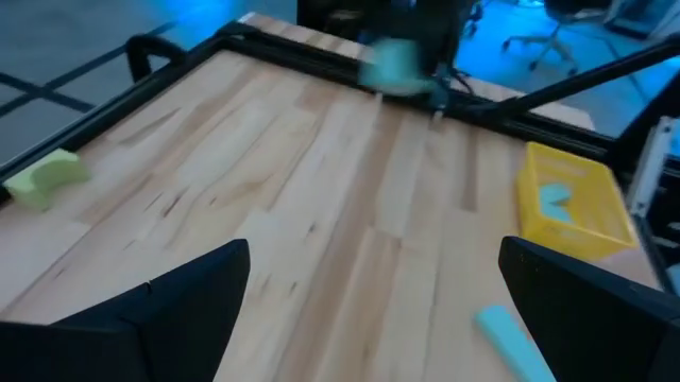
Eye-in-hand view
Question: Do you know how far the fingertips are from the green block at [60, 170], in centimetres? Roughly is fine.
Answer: Distance is 40 centimetres.

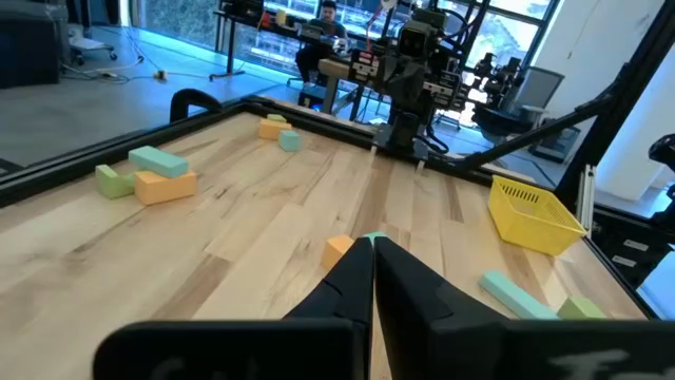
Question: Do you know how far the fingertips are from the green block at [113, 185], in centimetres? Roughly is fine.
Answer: Distance is 38 centimetres.

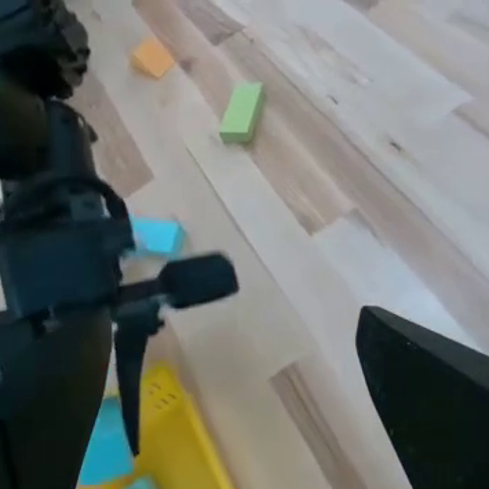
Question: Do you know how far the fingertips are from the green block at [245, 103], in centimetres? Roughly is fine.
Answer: Distance is 37 centimetres.

